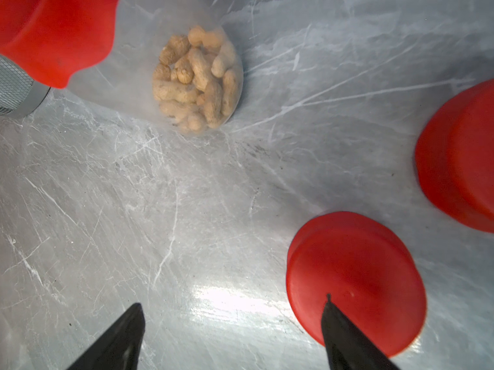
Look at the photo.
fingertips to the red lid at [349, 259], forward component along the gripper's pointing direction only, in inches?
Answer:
0.9 in
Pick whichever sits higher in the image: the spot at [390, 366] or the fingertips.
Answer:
The fingertips
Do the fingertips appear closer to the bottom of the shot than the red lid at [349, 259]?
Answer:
Yes
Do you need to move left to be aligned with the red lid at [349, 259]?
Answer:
No
